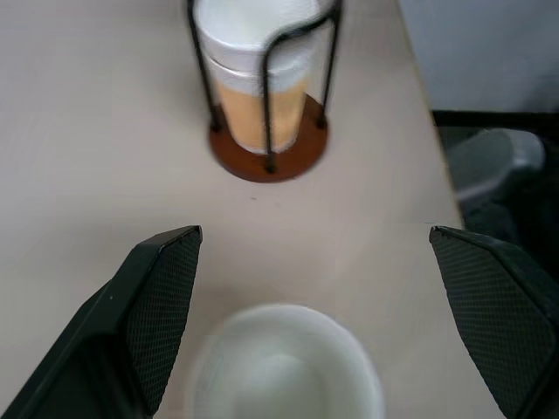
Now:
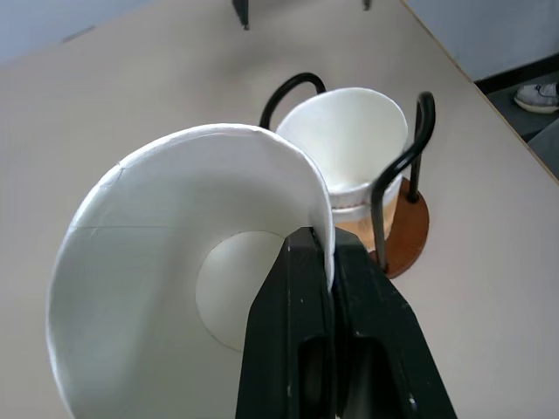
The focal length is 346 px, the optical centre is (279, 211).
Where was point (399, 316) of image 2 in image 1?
on the gripper
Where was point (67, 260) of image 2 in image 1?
out of view
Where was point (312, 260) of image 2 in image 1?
on the gripper
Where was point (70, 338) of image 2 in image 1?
out of view
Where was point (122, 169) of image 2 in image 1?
moved
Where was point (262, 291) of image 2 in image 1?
on the gripper
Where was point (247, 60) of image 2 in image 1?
out of view
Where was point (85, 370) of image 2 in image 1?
out of view
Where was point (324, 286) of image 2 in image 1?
on the gripper
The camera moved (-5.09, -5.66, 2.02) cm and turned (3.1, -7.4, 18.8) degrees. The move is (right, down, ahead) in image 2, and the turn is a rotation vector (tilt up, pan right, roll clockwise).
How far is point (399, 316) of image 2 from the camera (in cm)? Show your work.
In image 1: it moves with the camera, so can't triangulate
Depth by eye ≈ 6.2 cm
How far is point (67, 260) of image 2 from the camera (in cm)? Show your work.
In image 1: out of view, so can't triangulate
Depth by eye ≈ 7.7 cm
